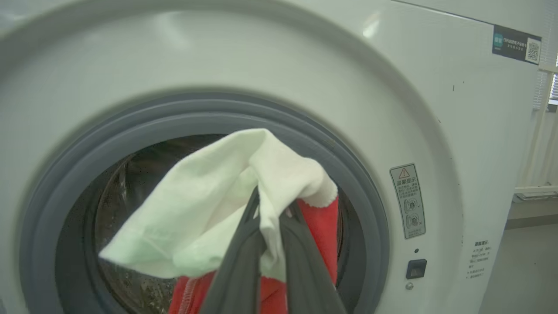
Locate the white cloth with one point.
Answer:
(205,196)

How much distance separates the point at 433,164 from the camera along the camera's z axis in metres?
0.180

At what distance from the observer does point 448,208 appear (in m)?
0.190

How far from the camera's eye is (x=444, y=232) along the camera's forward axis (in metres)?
0.197
